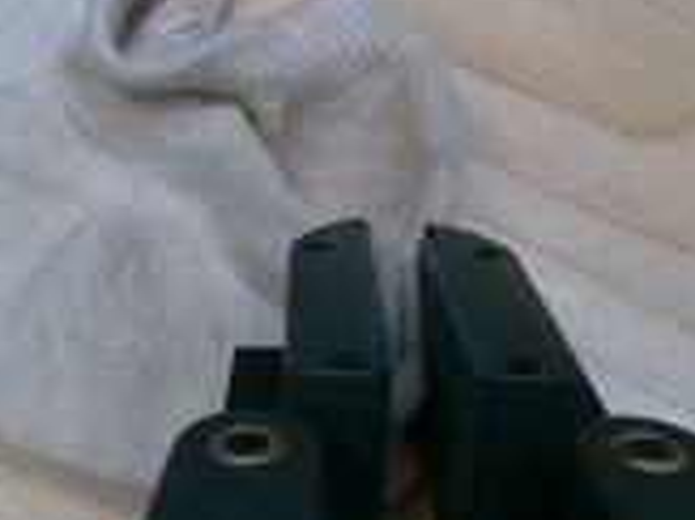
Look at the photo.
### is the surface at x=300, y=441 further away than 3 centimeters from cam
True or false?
True

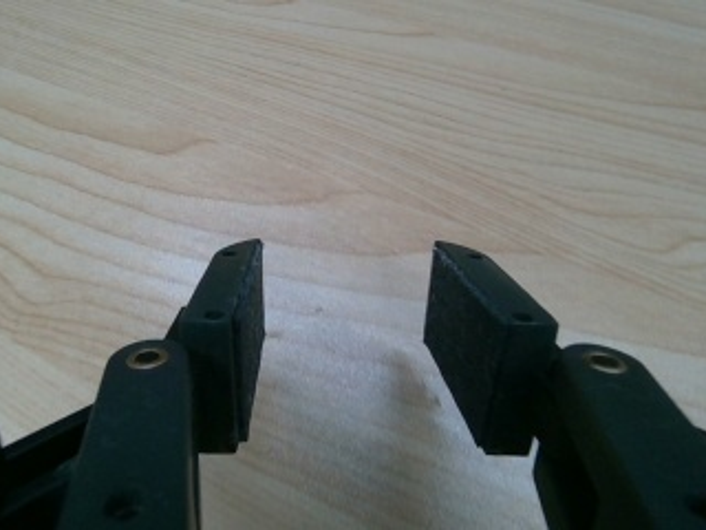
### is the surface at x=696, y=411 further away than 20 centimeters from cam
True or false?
False

